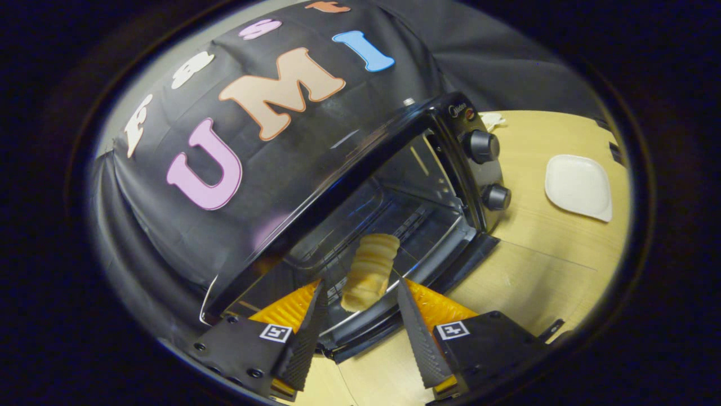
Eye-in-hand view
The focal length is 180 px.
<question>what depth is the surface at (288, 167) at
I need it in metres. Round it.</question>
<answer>0.54 metres</answer>
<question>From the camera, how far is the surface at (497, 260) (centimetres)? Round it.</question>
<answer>18 centimetres</answer>
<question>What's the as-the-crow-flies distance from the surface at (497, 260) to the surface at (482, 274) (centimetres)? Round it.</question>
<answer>3 centimetres</answer>
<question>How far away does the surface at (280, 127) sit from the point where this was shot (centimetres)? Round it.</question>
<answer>48 centimetres</answer>
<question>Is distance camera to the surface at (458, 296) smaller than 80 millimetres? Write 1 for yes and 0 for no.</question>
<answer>0</answer>
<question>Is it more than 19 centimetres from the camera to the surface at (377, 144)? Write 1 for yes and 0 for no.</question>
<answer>0</answer>
